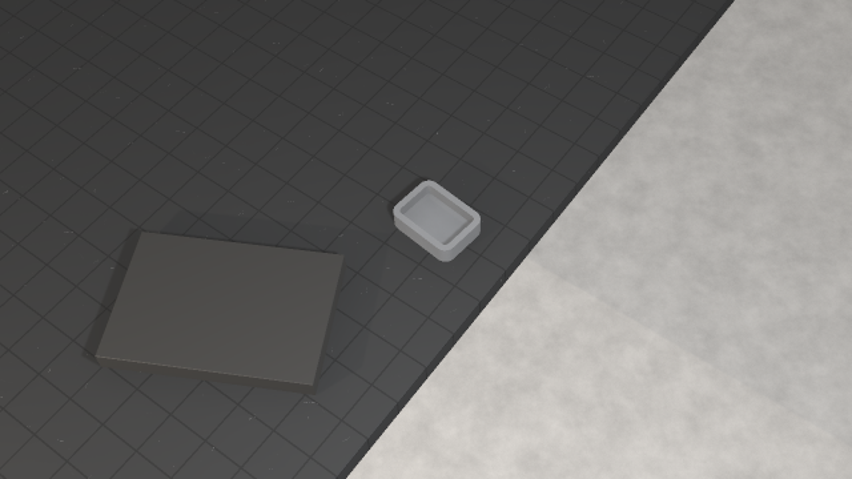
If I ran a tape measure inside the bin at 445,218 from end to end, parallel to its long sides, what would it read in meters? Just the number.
0.07
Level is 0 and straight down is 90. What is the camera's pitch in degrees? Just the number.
56
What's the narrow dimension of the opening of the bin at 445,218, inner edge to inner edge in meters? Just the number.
0.05
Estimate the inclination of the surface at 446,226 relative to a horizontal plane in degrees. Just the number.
0
